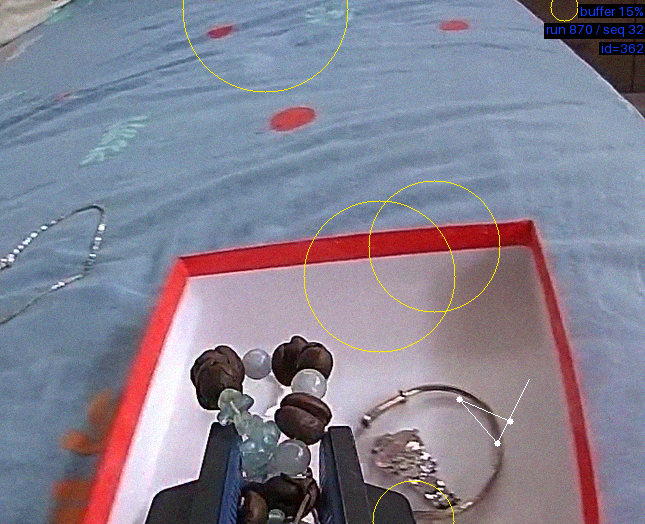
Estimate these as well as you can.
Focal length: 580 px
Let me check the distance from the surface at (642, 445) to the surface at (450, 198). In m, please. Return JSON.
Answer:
{"value_m": 0.211}
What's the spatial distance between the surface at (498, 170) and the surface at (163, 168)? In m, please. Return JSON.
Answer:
{"value_m": 0.293}
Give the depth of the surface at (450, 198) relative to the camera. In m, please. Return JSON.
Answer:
{"value_m": 0.382}
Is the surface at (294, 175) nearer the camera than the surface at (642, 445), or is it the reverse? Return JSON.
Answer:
{"value": "surface at (642, 445)"}
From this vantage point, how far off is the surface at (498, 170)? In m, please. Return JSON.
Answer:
{"value_m": 0.395}
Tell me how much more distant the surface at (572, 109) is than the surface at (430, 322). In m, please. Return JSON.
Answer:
{"value_m": 0.172}
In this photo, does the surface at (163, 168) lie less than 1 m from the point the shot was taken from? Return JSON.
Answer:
{"value": true}
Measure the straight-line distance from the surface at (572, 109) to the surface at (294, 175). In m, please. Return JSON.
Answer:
{"value_m": 0.260}
